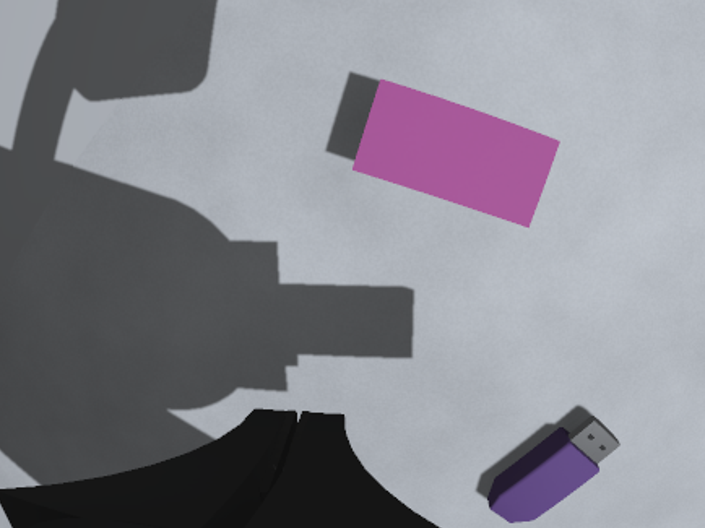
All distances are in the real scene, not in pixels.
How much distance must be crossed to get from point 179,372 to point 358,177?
75 millimetres

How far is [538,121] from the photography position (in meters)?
0.109

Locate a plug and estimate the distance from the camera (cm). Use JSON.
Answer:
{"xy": [551, 471], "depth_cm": 12.6}

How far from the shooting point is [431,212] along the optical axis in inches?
4.63

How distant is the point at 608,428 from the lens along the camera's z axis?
130 mm

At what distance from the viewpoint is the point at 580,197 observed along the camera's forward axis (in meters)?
0.113

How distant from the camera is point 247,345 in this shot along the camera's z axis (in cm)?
13.3

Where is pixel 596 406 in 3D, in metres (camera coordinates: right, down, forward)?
(0.068, 0.041, 0.129)

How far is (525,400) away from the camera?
13.0cm

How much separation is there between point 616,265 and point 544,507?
0.240 feet

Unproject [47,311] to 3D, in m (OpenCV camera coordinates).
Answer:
(-0.094, 0.015, 0.138)

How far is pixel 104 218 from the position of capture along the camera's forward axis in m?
0.127

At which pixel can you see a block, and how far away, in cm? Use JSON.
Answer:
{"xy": [455, 153], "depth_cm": 9.8}

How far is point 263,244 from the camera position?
0.124 metres

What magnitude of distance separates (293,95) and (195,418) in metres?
0.095

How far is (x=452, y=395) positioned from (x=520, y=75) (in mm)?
83
